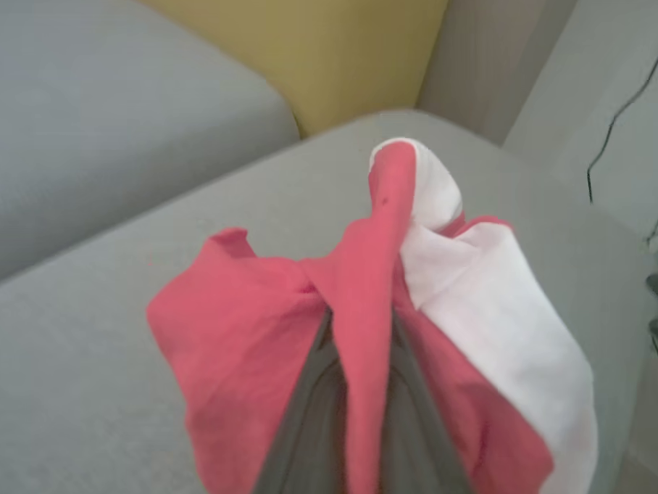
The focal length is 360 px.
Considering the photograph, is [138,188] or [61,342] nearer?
[61,342]

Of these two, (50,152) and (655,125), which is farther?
(655,125)

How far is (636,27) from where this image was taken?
0.627 meters

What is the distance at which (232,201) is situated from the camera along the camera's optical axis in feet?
1.268

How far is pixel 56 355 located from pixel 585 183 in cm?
100.9

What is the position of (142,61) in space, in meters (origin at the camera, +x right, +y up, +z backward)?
(-0.298, 0.297, -0.595)

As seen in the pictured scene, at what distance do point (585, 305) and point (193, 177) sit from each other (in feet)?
1.829

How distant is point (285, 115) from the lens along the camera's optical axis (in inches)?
26.89

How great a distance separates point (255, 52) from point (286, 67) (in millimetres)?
90

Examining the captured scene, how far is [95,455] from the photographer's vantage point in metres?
0.218

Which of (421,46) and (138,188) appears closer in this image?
(138,188)

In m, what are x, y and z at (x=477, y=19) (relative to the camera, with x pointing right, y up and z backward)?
(0.300, 0.464, -0.706)

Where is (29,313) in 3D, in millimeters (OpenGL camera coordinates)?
(-230, -51, -281)

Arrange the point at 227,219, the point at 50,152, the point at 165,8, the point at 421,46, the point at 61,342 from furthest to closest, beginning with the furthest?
the point at 165,8, the point at 421,46, the point at 50,152, the point at 227,219, the point at 61,342

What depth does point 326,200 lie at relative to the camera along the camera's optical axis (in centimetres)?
39.9

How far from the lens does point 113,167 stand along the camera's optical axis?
1.620ft

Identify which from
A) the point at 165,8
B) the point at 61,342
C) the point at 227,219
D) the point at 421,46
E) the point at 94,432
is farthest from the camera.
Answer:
the point at 165,8

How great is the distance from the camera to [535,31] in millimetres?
654

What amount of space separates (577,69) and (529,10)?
0.193 meters

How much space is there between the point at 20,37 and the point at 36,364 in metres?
0.598

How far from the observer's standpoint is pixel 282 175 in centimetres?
42.4

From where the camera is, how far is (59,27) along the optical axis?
0.620 m

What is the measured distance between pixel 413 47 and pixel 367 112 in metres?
0.157
